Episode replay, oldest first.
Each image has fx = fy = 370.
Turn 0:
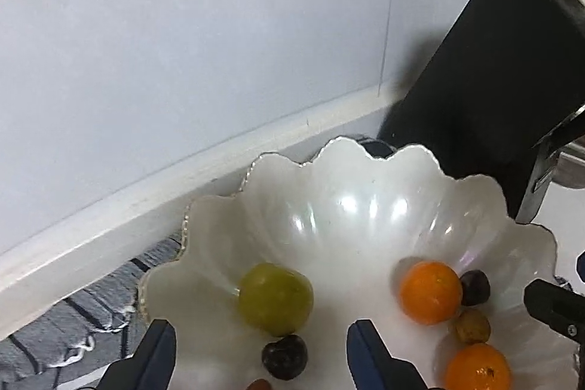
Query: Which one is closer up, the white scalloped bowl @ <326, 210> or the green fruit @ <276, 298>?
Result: The green fruit.
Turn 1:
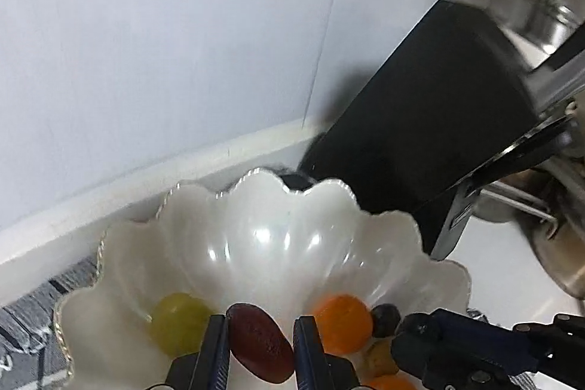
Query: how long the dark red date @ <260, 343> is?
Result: Around 32 millimetres.
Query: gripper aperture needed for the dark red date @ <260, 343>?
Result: Around 18 millimetres.
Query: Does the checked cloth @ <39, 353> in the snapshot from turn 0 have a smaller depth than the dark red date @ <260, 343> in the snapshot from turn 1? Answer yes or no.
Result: No.
